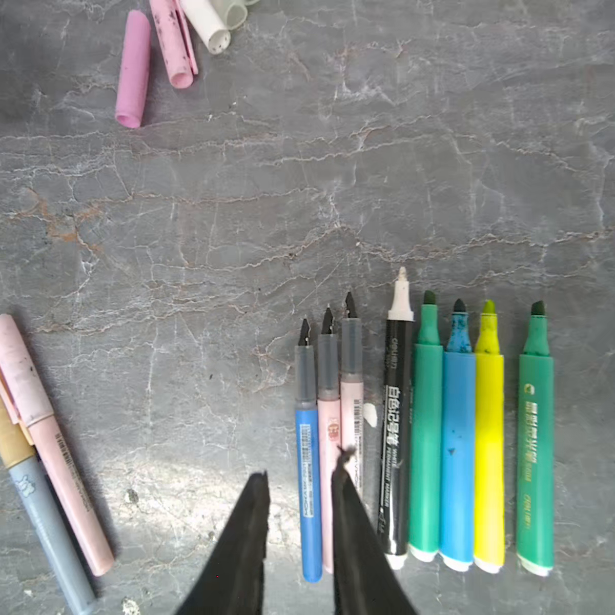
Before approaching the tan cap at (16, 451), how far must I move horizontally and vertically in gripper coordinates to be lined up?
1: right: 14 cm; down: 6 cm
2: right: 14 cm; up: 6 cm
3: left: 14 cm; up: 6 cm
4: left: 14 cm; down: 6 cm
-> 4
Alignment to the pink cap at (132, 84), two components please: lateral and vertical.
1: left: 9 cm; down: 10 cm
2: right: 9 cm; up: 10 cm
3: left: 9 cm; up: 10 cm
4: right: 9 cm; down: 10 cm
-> 3
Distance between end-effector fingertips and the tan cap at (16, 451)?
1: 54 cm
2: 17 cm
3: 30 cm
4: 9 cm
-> 2
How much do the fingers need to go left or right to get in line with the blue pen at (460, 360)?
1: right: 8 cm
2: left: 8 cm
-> 1
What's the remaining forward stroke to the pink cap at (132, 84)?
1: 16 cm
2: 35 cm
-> 1
